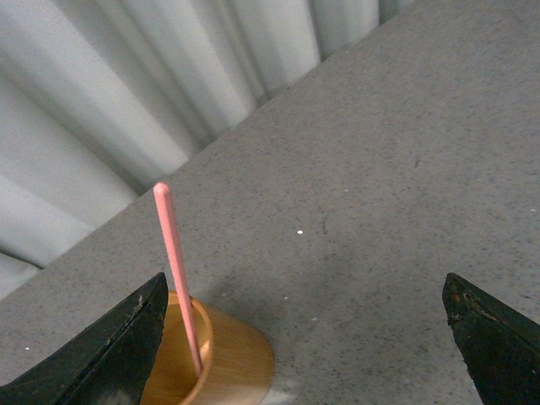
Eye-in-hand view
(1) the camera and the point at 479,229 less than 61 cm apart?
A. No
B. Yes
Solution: B.
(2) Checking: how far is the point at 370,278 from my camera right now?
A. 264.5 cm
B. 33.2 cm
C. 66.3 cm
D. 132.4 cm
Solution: B.
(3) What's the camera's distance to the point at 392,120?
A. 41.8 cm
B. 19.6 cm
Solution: A.
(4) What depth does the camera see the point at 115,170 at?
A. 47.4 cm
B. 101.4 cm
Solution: A.
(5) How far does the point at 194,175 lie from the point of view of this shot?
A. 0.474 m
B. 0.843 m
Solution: A.
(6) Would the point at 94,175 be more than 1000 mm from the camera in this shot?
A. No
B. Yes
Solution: A.
